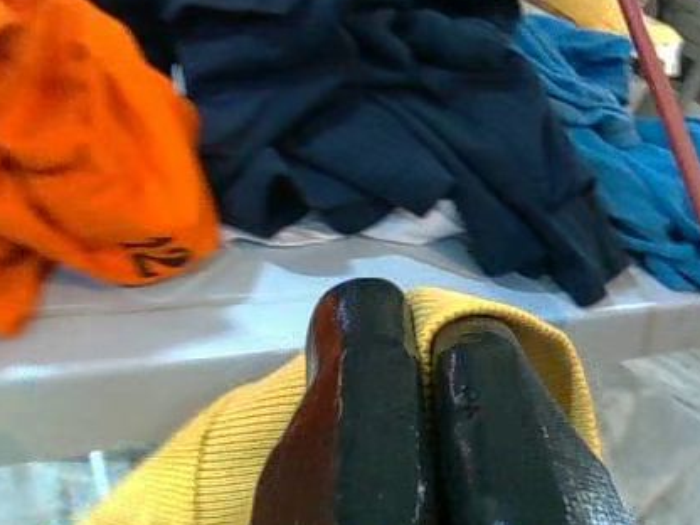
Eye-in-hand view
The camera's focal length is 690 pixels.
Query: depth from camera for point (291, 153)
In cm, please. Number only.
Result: 33.2
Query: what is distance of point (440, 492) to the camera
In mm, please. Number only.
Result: 63
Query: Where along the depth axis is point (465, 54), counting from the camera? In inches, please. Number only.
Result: 14.5
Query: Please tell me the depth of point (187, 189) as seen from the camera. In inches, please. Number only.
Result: 10.9
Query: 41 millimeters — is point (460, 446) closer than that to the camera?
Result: no
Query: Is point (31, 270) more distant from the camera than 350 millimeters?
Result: no
